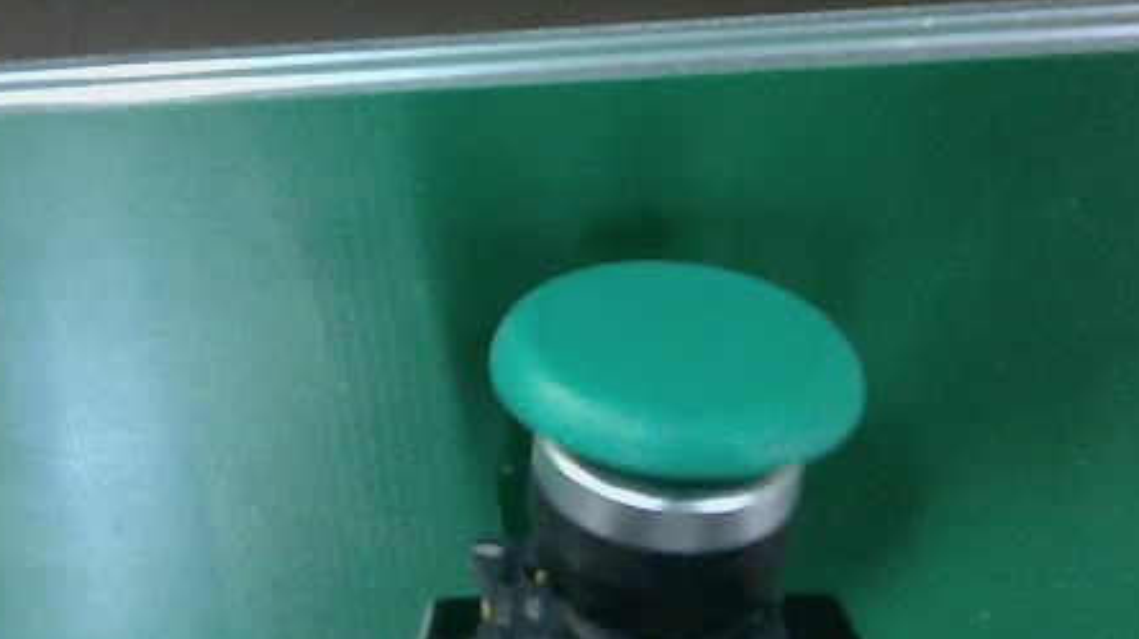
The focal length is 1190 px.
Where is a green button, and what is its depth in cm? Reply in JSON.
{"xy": [683, 373], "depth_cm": 12.7}
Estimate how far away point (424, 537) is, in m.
0.162
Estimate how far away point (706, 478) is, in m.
0.124
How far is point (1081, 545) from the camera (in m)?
0.163
